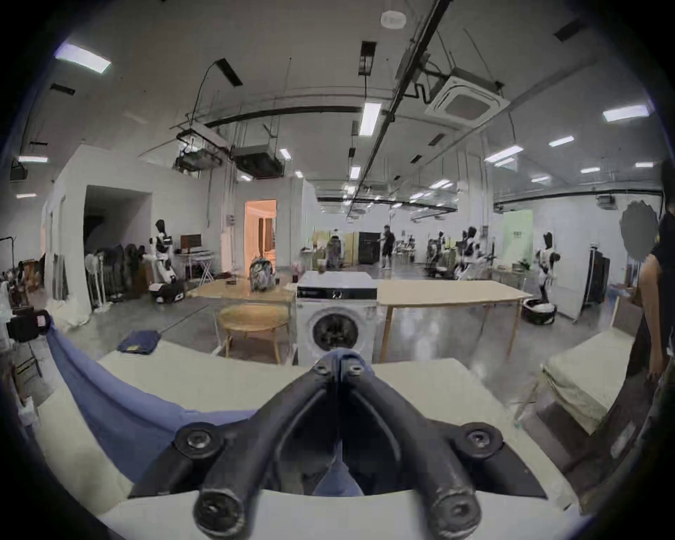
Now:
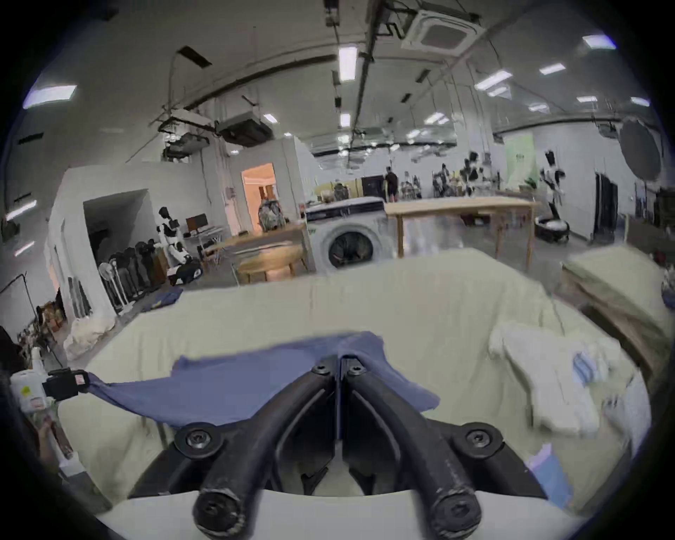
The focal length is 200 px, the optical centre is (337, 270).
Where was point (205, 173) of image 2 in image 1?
[211, 193]
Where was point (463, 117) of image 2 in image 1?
[468, 186]
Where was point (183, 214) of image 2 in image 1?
[179, 229]
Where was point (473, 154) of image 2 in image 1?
[471, 229]
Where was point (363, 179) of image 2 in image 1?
[360, 235]
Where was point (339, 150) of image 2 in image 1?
[343, 198]
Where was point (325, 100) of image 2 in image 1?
[340, 147]
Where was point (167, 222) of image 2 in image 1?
[161, 236]
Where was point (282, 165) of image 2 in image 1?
[286, 204]
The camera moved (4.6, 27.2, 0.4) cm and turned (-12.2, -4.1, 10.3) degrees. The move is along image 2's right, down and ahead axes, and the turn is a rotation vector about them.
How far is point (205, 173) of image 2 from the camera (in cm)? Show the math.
In image 1: (211, 193)
Lens distortion: too large to triangulate
Depth by eye ≈ 481.9 cm
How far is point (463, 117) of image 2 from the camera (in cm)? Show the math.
In image 1: (468, 186)
Lens distortion: too large to triangulate
Depth by eye ≈ 400.4 cm
